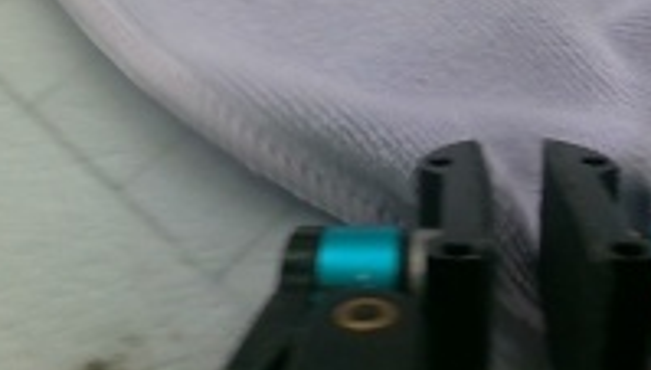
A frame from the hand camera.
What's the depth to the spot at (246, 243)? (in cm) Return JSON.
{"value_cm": 11.9}
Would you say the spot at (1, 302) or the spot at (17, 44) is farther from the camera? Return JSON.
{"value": "spot at (17, 44)"}
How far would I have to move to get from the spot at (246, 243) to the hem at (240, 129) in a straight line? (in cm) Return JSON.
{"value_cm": 2.1}
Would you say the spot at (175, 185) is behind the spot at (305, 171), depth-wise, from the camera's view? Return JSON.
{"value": true}
